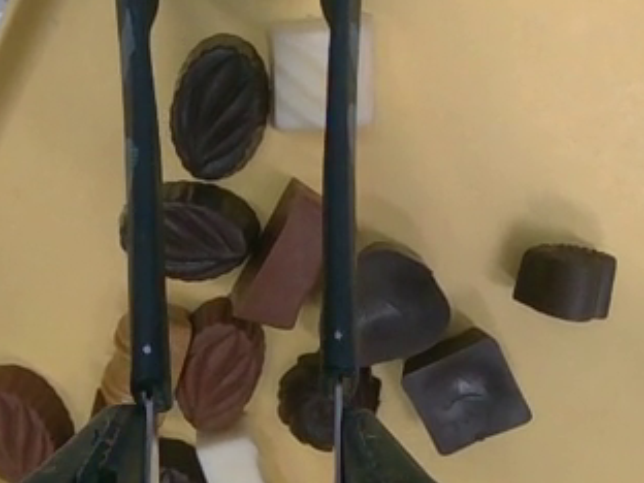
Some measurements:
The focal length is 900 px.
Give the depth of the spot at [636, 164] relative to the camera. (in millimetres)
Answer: 238 millimetres
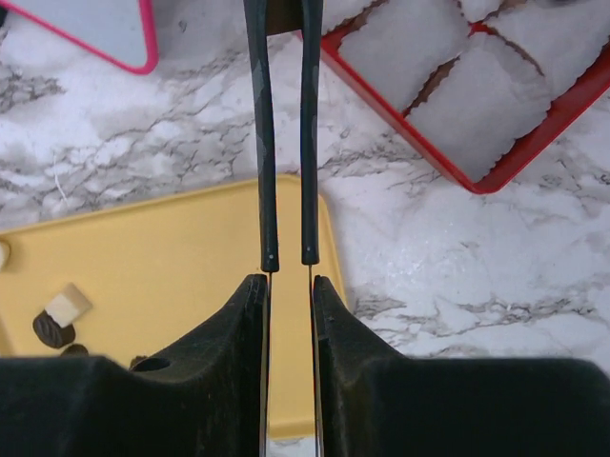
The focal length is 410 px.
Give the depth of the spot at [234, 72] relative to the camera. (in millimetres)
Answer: 295 millimetres
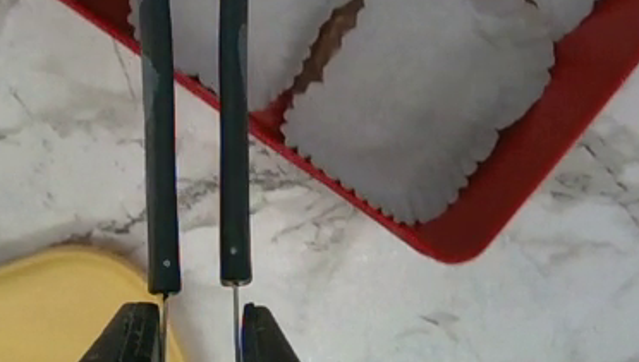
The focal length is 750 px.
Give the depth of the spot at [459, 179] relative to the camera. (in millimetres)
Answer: 267 millimetres
